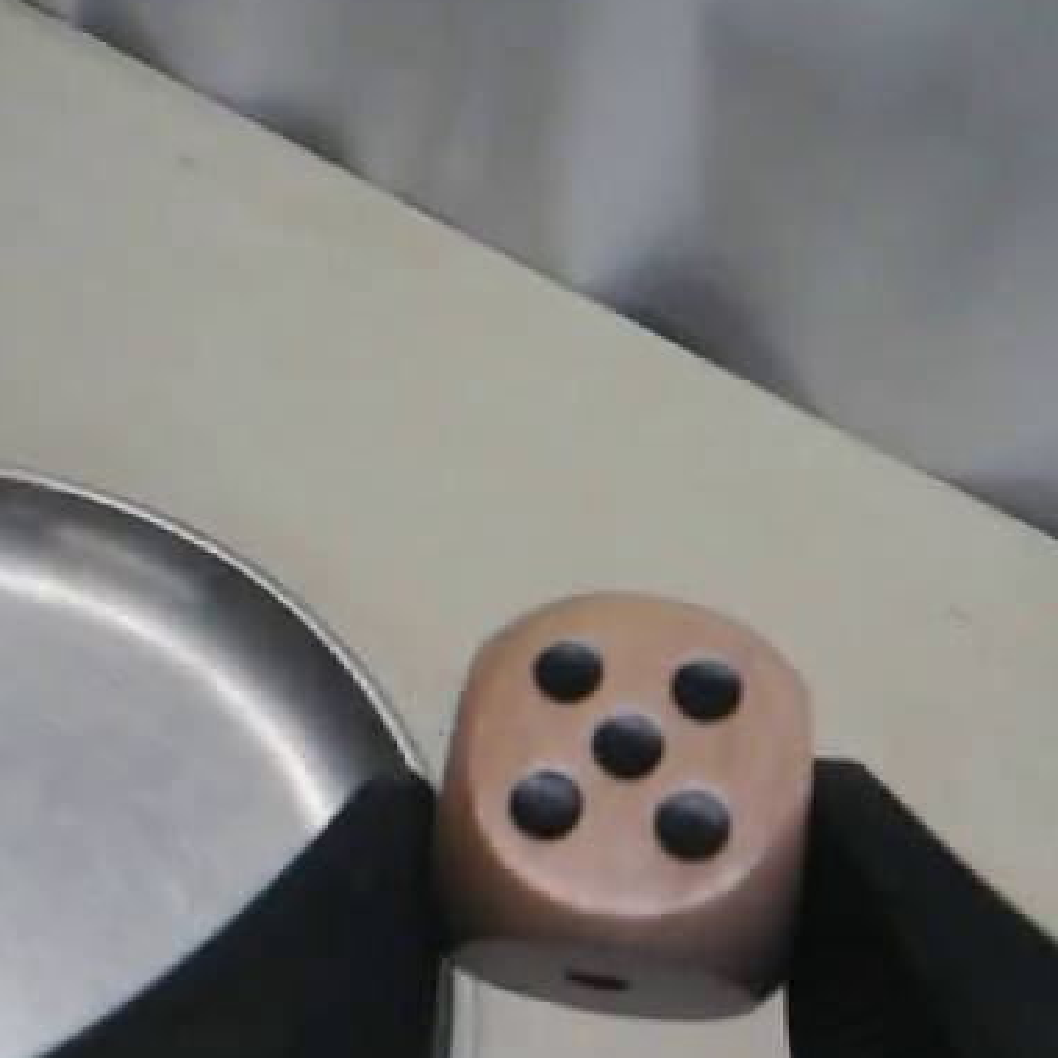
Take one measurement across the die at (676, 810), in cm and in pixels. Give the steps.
True span ≈ 2.8 cm
Edge pixels: (445, 775), (807, 831)
Span in the image = √((807 − 445)² + (831 − 775)²) = 366 px
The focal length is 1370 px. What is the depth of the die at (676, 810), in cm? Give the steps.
Depth = focal length × true span ÷ span in the image = 1370 × 2.8 ÷ 366 = 10.5 cm
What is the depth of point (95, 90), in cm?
43.2
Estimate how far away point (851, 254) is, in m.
0.382
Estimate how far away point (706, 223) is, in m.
0.395
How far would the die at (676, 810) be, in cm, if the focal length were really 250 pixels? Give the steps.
Depth = focal length × true span ÷ span in the image = 250 × 2.8 ÷ 366 = 1.9 cm
